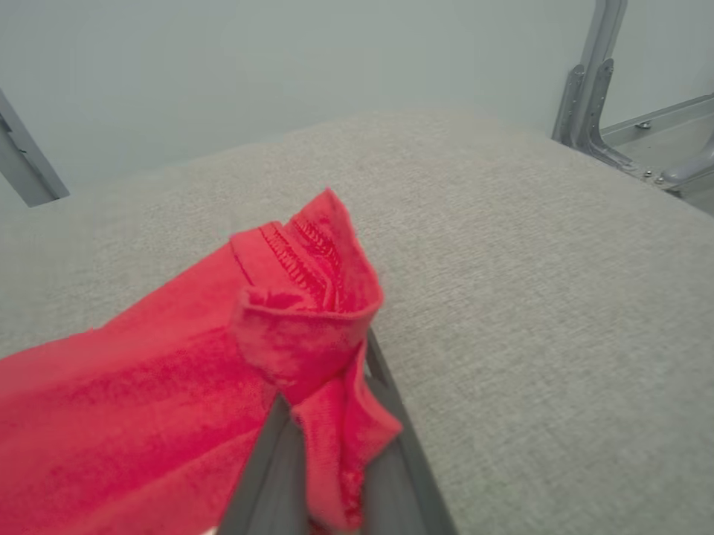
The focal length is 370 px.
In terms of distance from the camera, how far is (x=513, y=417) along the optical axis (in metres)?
0.12

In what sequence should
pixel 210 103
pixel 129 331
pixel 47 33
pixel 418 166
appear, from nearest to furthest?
pixel 129 331
pixel 418 166
pixel 47 33
pixel 210 103

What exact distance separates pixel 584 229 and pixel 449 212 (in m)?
0.06

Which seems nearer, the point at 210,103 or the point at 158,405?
the point at 158,405

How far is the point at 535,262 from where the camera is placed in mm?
168

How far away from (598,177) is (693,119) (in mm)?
1183

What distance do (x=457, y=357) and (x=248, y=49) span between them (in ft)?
1.85

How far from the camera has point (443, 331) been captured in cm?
14.1

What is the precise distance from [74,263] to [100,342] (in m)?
0.08

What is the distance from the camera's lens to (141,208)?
0.23 m

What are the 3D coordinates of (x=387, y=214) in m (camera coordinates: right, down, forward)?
(0.015, -0.028, 0.202)

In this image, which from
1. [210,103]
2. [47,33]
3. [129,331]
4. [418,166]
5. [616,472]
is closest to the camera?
[616,472]

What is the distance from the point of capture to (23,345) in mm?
139

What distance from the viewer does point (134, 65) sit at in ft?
1.60

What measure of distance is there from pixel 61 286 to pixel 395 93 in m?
0.62

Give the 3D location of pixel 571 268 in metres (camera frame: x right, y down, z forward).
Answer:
(0.091, 0.001, 0.165)

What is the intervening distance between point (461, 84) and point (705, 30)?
63.0 cm

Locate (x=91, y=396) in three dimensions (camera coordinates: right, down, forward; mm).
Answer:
(-91, 44, 114)

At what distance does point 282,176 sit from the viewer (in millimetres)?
246

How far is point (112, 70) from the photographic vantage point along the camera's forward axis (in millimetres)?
480

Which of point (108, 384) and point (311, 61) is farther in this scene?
point (311, 61)

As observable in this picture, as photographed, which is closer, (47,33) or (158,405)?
(158,405)

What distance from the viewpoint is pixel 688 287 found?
0.15 m
